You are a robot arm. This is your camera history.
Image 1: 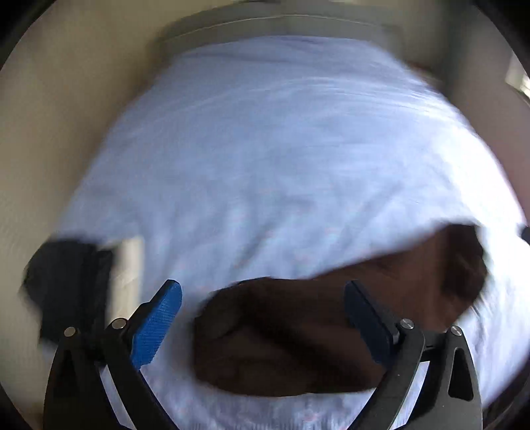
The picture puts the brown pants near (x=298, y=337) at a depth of twenty-two centimetres.
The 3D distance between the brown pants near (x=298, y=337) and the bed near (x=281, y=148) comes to thirty-six centimetres.
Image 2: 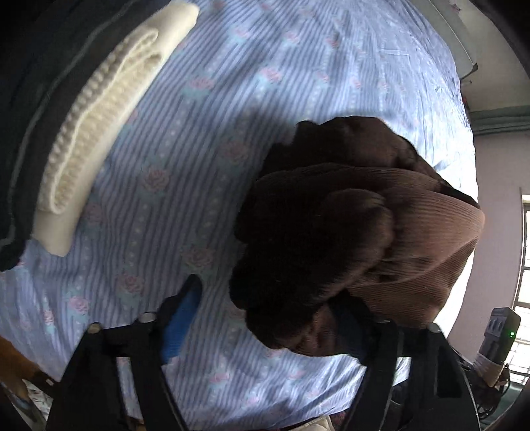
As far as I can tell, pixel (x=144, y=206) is thirteen centimetres from the camera.
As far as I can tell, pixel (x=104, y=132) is eleven centimetres from the camera.
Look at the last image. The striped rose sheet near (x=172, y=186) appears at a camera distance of fourteen centimetres.
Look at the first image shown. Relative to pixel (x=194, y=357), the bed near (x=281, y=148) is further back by seventeen centimetres.
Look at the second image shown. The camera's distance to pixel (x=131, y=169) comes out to thirteen centimetres.
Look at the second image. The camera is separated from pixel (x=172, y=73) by thirteen centimetres.
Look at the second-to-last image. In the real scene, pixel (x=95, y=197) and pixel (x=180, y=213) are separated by thirty-five centimetres, point to point.
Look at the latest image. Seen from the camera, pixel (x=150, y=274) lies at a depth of fourteen centimetres.
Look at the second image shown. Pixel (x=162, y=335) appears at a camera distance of six centimetres.
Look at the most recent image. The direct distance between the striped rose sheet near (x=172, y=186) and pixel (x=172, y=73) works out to ten centimetres.
